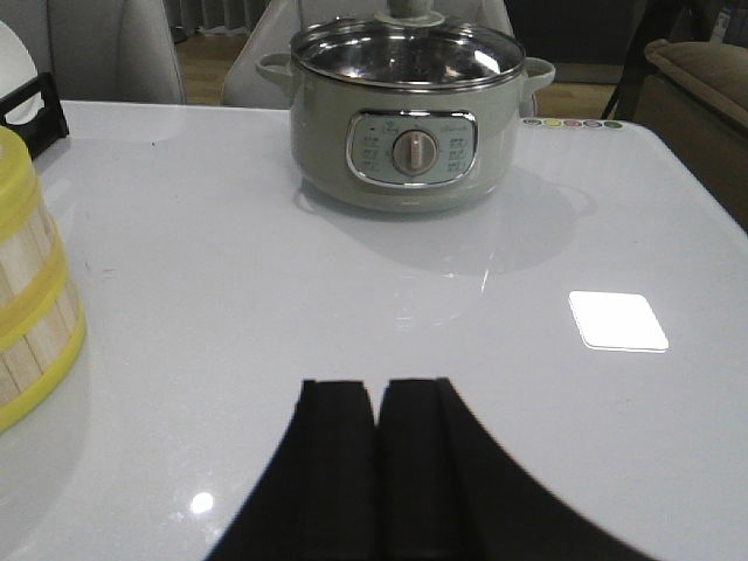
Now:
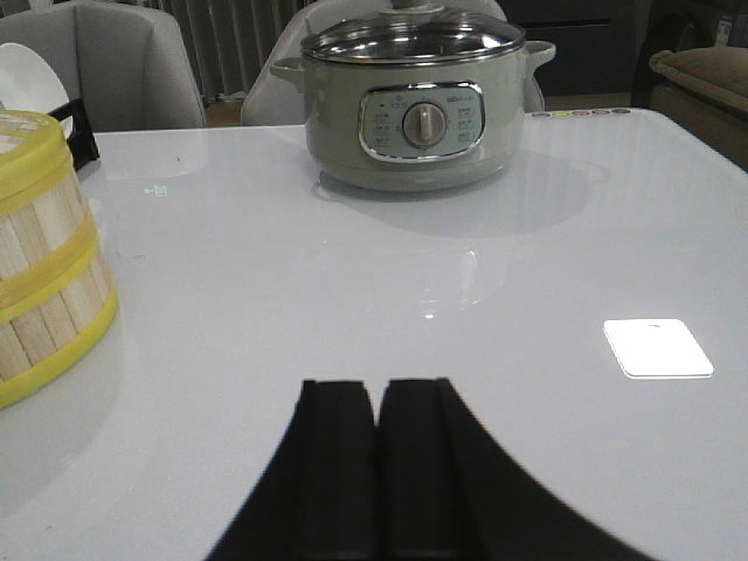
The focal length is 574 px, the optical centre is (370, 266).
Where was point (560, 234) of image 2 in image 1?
[542, 277]
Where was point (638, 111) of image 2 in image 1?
[630, 126]
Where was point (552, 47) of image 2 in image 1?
[552, 70]
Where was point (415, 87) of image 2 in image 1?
[408, 113]
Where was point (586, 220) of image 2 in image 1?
[568, 261]
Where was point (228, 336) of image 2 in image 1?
[199, 379]
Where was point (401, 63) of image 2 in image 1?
[394, 88]
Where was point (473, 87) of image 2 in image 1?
[468, 116]
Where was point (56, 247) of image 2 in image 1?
[21, 290]
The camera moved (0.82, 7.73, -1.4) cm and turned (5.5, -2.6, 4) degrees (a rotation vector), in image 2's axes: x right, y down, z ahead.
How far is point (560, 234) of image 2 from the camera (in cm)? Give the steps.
In image 1: (542, 277)
Lens distortion: small
Corrected for the turn = (542, 277) rotated by (-5.5, 2.6, -4) degrees = (574, 320)
Disparity in y = 320 - 234 = 86 px
Pixels from centre = 320 - 266 = 54 px
Depth = (focal length × move down - pixels from centre × move ahead) / disparity = (574 × 7.73 - 54 × (-1.4)) / 86 = (4437.02 - (-75.6)) / 86 = 4512.62 / 86 = 52.5 cm
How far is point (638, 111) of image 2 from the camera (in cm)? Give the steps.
In image 1: (630, 126)
Lens distortion: small
Corrected for the turn = (630, 126) rotated by (-5.5, 2.6, -4) degrees = (648, 162)
Disparity in y = 162 - 111 = 51 px
Pixels from centre = 162 - 266 = -104 px
Depth = (focal length × move down - pixels from centre × move ahead) / disparity = (574 × 7.73 - (-104) × (-1.4)) / 51 = (4437.02 - 145.6) / 51 = 4291.42 / 51 = 84.1 cm
